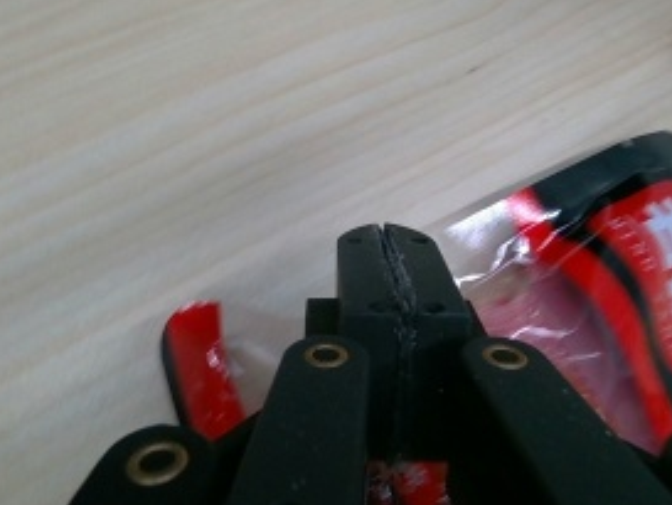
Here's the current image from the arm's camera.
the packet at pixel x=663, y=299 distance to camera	115 mm.
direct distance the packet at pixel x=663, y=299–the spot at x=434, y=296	65 mm.
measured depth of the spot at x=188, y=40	163 mm.
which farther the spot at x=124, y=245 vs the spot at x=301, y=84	The spot at x=301, y=84.
